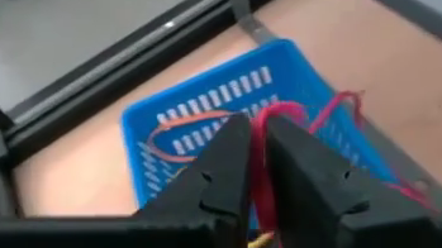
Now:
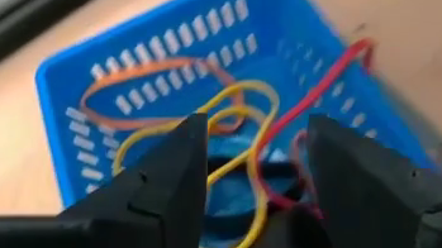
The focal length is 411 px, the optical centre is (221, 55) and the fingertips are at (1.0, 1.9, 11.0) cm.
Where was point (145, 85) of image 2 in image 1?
[195, 132]
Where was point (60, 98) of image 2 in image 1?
[135, 134]
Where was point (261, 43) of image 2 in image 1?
[281, 100]
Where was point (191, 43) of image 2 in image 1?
[230, 99]
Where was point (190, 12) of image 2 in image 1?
[228, 75]
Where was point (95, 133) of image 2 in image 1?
[158, 164]
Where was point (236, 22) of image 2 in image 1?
[262, 85]
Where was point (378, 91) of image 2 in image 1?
[360, 129]
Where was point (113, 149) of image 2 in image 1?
[170, 178]
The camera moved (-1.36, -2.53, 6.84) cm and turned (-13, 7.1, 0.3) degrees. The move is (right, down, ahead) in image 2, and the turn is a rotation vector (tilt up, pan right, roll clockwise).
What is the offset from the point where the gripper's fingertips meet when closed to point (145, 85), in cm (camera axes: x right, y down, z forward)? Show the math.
In image 1: (195, 132)
Lens distortion: small
Corrected for the turn = (195, 132) rotated by (13, -7.1, -0.3) degrees = (144, 38)
Parallax in y = 38 - 85 = -47 px
Pixels from centre = 38 - 55 = -17 px
Depth = (focal length * move down - pixels from centre * move ahead) / parallax = (411 * (-2.53) - (-17) * 6.84) / (-47) = (-1039.83 - (-116.28)) / (-47) = -923.55 / (-47) = 19.6 cm
Right of the camera = (x - centre x) * depth / focal length = (145 - 221) * 19.6 / 411 = -3.6 cm
Down from the camera = (y - centre y) * depth / focal length = (85 - 55) * 19.6 / 411 = 1.4 cm
From the fingertips = (right, down, depth) - fingertips = (-3.6, 1.4, 19.6) - (1.0, 1.9, 11.0) = (-4.6, -0.5, 8.6) cm
Is that point where the fingertips would close? no
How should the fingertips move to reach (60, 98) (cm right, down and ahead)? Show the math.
In image 1: (135, 134)
Lens distortion: small
Corrected for the turn = (135, 134) rotated by (13, -7.1, -0.3) degrees = (82, 41)
Parallax in y = 41 - 98 = -57 px
Pixels from centre = 41 - 55 = -14 px
Depth = (focal length * move down - pixels from centre * move ahead) / parallax = (411 * (-2.53) - (-14) * 6.84) / (-57) = (-1039.83 - (-95.76)) / (-57) = -944.07 / (-57) = 16.6 cm
Right of the camera = (x - centre x) * depth / focal length = (60 - 221) * 16.6 / 411 = -6.5 cm
Down from the camera = (y - centre y) * depth / focal length = (98 - 55) * 16.6 / 411 = 1.7 cm
From the fingertips = (right, down, depth) - fingertips = (-6.5, 1.7, 16.6) - (1.0, 1.9, 11.0) = (-7.5, -0.2, 5.6) cm
Is that point where the fingertips would close? no
